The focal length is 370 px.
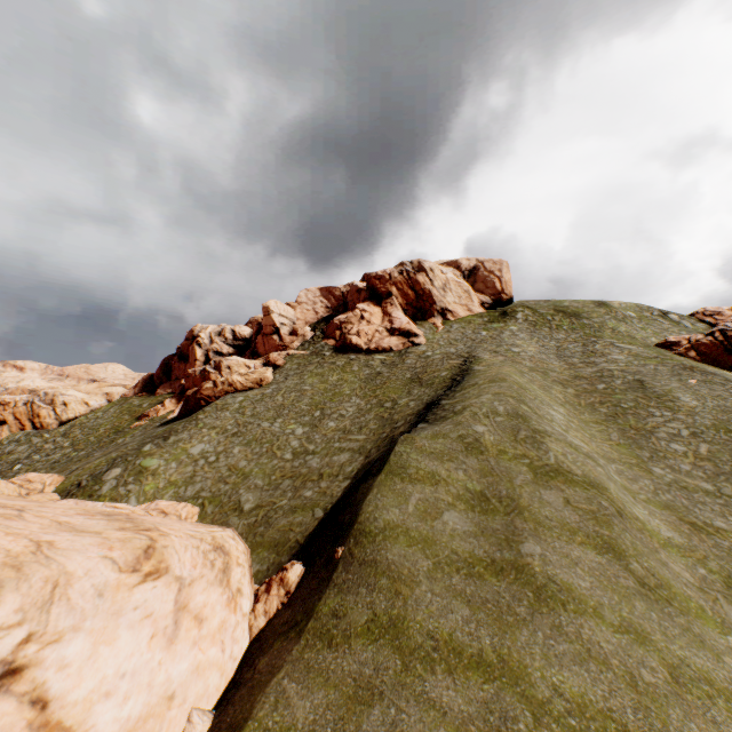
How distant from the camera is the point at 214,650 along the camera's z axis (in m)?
11.2

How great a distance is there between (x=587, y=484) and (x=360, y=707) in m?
12.9

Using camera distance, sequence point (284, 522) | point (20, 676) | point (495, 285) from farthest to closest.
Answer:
point (495, 285)
point (284, 522)
point (20, 676)

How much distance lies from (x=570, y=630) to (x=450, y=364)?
3095 centimetres

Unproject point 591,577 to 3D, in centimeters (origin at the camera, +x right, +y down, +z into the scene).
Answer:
(732, 684, 1187)

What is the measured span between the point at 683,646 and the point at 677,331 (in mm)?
54946

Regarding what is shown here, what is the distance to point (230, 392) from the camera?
139 ft

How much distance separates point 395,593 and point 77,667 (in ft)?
26.2

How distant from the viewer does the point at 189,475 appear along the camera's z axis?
29.0 m

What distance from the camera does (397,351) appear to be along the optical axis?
49281 mm

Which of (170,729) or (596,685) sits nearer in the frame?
(596,685)

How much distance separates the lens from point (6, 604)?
25.4 feet

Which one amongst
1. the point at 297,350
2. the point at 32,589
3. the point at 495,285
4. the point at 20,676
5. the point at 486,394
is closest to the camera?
the point at 20,676

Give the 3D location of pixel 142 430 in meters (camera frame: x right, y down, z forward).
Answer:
(-27.17, 7.85, 44.47)

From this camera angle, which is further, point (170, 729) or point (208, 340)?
point (208, 340)

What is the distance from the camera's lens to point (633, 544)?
13539 millimetres

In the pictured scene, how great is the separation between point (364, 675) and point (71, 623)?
23.1 ft

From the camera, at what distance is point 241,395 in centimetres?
4162

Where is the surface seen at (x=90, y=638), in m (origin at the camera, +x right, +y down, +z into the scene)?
(-6.49, 6.43, 8.63)

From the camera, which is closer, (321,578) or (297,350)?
(321,578)

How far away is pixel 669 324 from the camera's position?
54219 mm

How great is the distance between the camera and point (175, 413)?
47.6m

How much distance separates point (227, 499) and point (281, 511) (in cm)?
566
